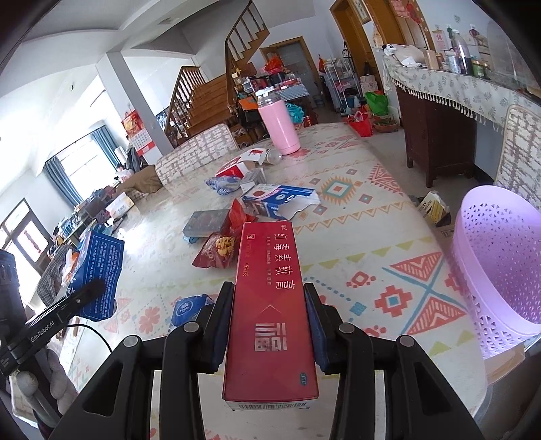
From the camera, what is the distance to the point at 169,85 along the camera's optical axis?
4.137 metres

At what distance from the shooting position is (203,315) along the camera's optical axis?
0.090 m

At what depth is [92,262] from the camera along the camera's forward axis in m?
0.167

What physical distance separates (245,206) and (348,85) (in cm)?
390.3

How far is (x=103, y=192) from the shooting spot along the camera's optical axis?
3339 millimetres

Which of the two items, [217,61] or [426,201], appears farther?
[217,61]

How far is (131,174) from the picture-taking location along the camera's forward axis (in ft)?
9.143

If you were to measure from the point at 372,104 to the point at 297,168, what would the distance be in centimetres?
270.9

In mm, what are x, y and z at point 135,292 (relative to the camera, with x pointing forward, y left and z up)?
(344, 262, -118)

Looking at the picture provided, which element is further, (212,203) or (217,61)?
(217,61)

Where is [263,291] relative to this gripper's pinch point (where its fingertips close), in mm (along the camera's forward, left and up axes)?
(-16, 3, 4)

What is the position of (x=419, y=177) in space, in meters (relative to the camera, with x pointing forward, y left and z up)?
(1.313, -1.249, 0.459)

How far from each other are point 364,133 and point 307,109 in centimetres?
93.2

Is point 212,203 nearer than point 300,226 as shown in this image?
No

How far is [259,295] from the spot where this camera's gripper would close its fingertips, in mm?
19

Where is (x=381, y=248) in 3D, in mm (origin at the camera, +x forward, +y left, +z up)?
(212, -131, -17)

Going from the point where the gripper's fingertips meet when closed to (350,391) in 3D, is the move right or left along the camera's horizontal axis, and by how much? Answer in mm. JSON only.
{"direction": "right", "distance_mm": 24}

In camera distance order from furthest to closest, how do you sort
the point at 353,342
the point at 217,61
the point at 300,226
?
1. the point at 217,61
2. the point at 300,226
3. the point at 353,342

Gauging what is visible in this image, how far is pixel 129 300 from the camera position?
1.095ft

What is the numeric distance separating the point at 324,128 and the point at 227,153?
41.0 centimetres

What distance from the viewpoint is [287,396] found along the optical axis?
66 millimetres

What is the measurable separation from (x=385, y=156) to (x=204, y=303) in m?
2.110

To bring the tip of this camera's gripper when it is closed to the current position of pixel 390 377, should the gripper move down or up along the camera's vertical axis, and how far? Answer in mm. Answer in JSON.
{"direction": "down", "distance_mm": 20}

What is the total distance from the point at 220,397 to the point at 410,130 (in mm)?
1805

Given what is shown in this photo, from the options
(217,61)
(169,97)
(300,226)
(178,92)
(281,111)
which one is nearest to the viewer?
(300,226)

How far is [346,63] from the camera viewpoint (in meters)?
2.545

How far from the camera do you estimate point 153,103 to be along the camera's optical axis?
427.2 centimetres
